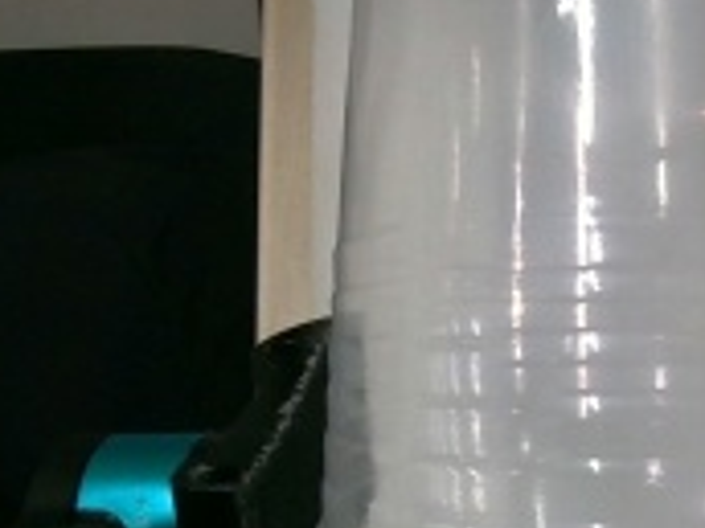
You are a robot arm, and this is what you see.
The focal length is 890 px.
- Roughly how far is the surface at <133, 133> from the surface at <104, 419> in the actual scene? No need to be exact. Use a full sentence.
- The surface at <104, 419> lies at a distance from the surface at <133, 133> of about 174 mm.
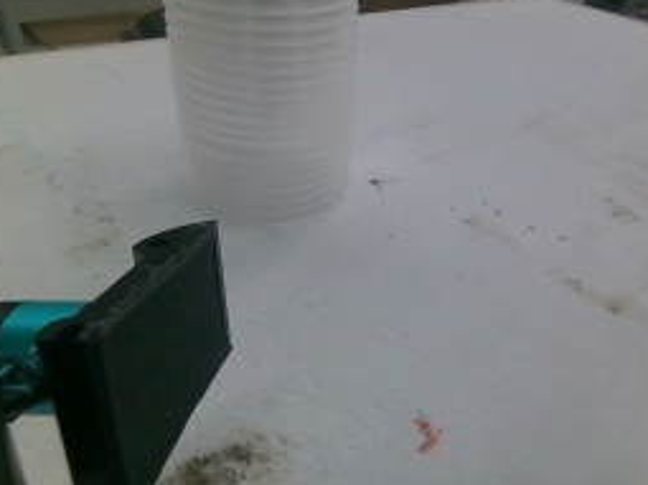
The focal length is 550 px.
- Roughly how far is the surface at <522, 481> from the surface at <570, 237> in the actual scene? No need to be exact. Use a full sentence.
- The surface at <570, 237> lies at a distance from the surface at <522, 481> of about 125 mm.
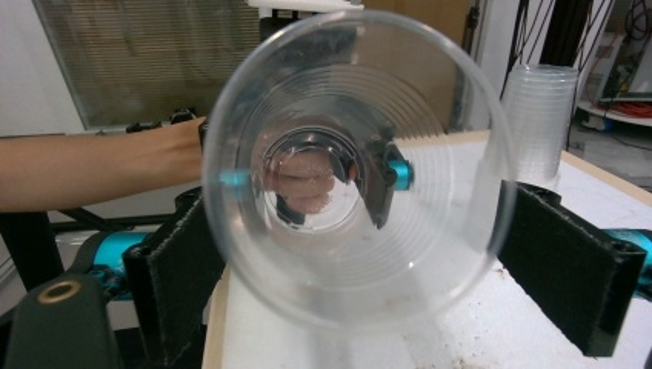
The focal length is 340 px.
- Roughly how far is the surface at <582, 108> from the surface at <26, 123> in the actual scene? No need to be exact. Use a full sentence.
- The surface at <26, 123> lies at a distance from the surface at <582, 108> of about 3628 mm.
